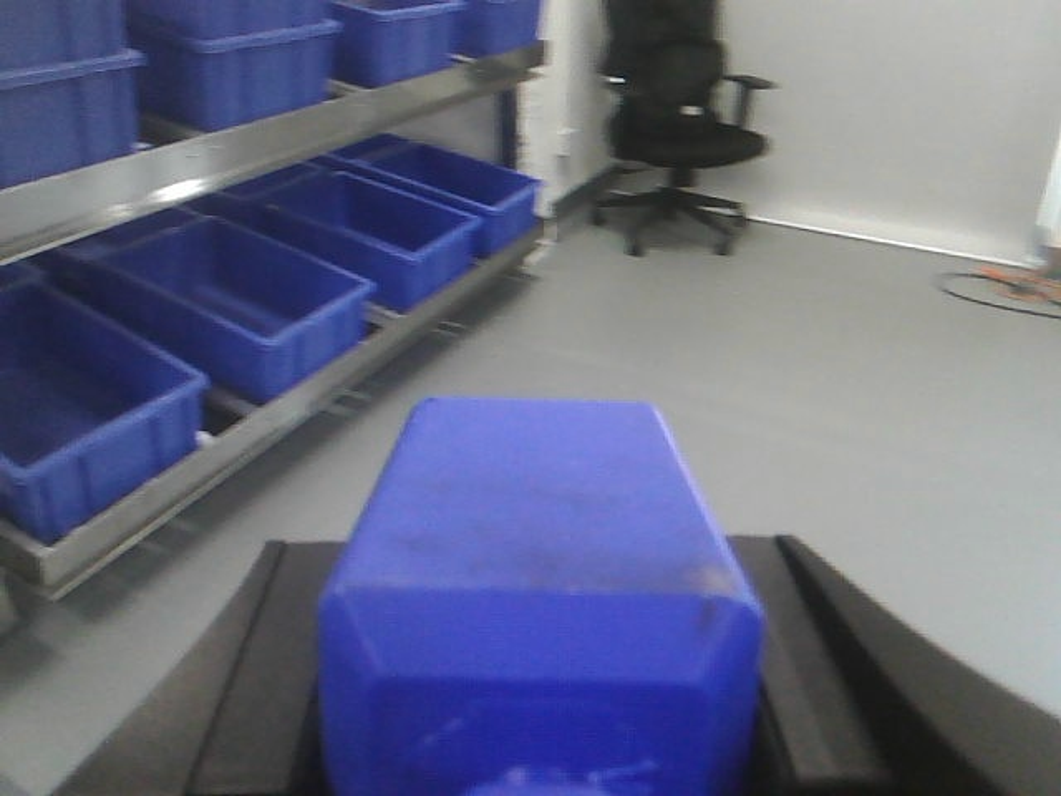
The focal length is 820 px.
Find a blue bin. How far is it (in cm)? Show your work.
Pixel: (539, 622)
Edges: (322, 597), (755, 597)
Size in pixels = 755 - 322 = 433 px
Actual size ≈ 4.0 cm
Distance from the camera = focal length · actual size / size in pixels = 820 · 4.0 / 433 = 7.6 cm
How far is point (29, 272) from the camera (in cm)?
168.6
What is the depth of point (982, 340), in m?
2.452
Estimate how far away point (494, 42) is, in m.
2.272
